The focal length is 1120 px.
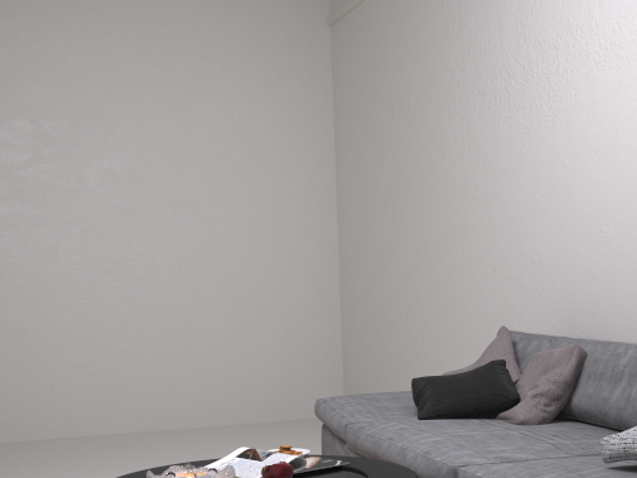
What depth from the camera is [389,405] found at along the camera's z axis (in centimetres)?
472

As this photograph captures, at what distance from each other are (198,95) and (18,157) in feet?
4.38

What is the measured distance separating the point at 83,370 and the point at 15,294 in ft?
2.28

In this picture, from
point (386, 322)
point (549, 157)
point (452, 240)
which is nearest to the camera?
point (549, 157)

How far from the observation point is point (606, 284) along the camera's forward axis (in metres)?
4.74

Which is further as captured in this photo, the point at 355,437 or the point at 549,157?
the point at 549,157

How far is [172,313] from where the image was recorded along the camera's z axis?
26.2ft

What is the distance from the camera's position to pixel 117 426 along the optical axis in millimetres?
7846

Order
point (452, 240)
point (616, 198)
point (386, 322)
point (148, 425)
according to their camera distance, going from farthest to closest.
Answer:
point (148, 425)
point (386, 322)
point (452, 240)
point (616, 198)

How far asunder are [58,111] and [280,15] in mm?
1770

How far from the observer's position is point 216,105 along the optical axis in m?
8.14

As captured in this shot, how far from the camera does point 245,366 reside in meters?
8.12

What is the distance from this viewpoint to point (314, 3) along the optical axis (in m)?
8.39

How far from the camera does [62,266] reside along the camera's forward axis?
7.79m

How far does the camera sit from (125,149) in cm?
795

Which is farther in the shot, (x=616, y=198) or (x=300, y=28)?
(x=300, y=28)

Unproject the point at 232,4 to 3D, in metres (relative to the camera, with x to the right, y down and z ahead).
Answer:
(-0.62, -1.71, 8.21)

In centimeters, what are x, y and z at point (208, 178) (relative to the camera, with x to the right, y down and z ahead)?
(-79, -44, 811)

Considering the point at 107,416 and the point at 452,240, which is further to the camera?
the point at 107,416

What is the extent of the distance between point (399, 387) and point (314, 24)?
288 centimetres

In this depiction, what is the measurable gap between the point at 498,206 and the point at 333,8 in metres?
3.13

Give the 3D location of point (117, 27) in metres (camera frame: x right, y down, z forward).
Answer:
(-1.41, -1.49, 7.97)

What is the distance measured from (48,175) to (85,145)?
329mm
